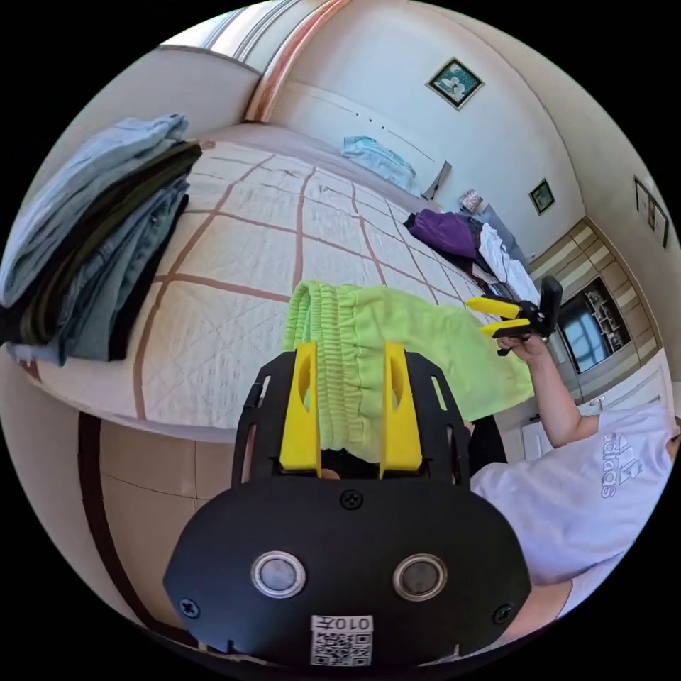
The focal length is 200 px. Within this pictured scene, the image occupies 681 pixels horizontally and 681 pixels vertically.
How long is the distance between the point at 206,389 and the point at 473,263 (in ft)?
3.746

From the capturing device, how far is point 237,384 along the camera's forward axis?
0.213 meters

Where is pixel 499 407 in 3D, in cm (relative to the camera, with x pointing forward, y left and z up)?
(51.4, -50.9, -19.3)

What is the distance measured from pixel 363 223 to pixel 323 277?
0.344 meters

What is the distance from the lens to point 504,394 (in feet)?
1.702

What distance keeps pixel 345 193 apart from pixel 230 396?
79.9 centimetres

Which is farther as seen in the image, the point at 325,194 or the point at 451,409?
the point at 325,194

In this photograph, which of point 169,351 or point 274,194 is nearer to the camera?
point 169,351

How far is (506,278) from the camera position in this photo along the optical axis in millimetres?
791

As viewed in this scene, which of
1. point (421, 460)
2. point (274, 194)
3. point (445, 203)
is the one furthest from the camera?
point (445, 203)

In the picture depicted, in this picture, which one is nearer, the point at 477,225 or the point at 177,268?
the point at 177,268

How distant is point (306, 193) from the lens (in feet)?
1.607

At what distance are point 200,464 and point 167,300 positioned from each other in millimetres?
674

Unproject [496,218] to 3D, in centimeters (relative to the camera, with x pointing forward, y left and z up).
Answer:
(196.6, -221.2, 185.5)

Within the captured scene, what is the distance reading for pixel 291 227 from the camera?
0.380m

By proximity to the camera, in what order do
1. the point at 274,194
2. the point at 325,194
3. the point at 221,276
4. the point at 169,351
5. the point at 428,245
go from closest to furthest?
the point at 169,351
the point at 221,276
the point at 274,194
the point at 325,194
the point at 428,245

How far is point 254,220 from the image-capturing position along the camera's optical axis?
0.338 m

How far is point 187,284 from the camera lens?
0.695 feet

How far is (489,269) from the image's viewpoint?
81.2 centimetres

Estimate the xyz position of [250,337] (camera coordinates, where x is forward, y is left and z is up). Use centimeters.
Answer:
(23.3, 11.6, 1.3)

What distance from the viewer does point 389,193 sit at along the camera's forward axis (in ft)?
3.365

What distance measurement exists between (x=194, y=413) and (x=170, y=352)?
77 mm

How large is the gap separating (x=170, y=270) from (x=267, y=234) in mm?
195
